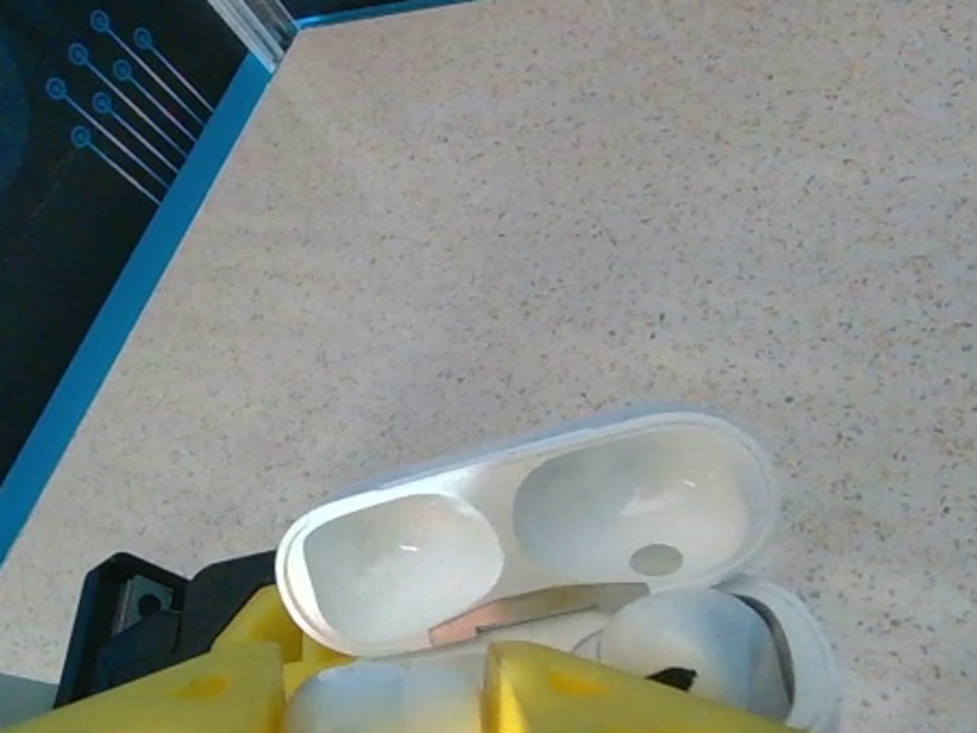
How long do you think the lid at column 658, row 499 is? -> 5.9 cm
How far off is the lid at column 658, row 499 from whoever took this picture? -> 9.6 cm
